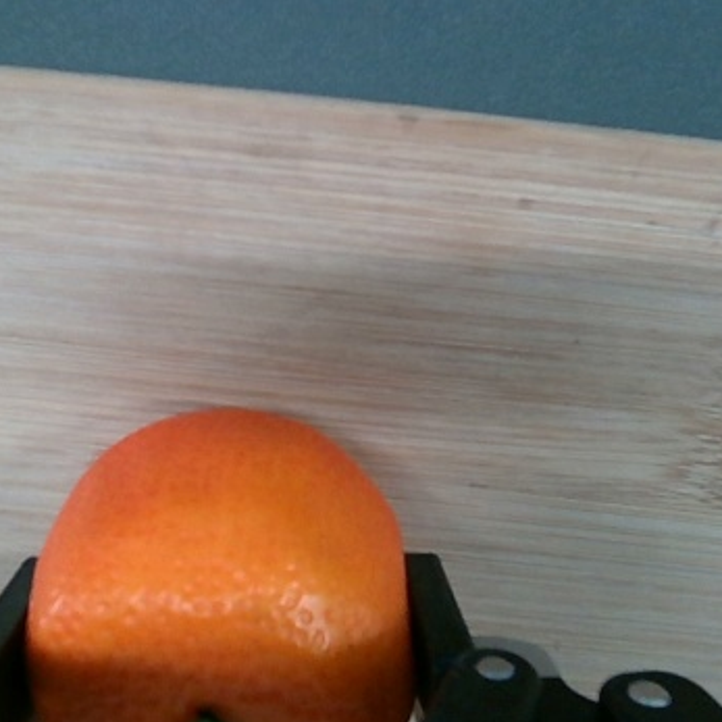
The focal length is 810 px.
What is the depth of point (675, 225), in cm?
15.0
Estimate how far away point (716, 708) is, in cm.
10.2
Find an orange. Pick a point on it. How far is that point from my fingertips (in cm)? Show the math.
Where the fingertips would meet: at (234, 625), depth ~ 16.4 cm
Orange: at (221, 654), depth ~ 11.7 cm
Ahead = object depth - fingertip depth = 11.7 - 16.4 = -4.7 cm
Right of the fingertips ~ 0.1 cm
Down from the fingertips ~ -1.4 cm
Distance = sqrt(ahead**2 + right**2 + down**2) = sqrt((-4.7)**2 + 0.1**2 + (-1.4)**2) = 4.9 cm
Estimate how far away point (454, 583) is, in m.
0.173
